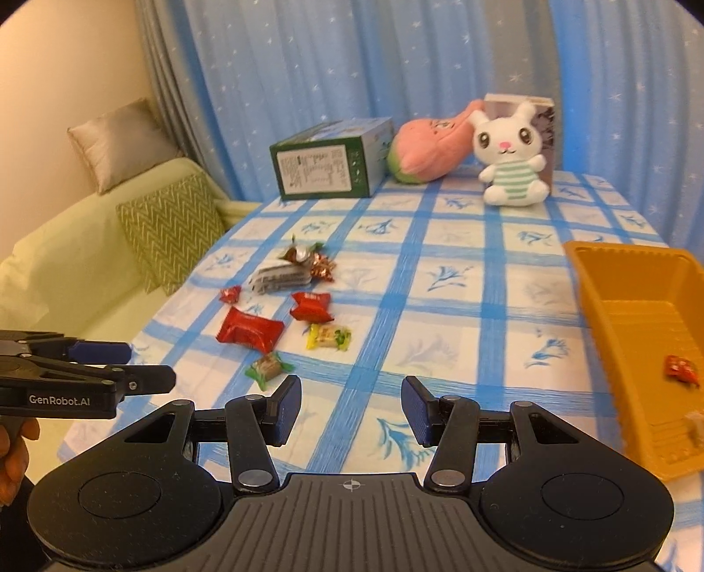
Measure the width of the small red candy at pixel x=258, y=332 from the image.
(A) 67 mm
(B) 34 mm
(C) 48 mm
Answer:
B
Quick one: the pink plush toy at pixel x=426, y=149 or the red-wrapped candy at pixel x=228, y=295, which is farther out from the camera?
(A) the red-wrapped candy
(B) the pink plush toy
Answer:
B
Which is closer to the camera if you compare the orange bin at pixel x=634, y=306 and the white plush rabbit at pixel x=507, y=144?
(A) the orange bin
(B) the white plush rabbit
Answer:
A
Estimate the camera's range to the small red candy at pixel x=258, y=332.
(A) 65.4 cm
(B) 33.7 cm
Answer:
B
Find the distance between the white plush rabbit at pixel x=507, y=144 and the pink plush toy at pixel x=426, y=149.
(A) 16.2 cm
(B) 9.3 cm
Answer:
A
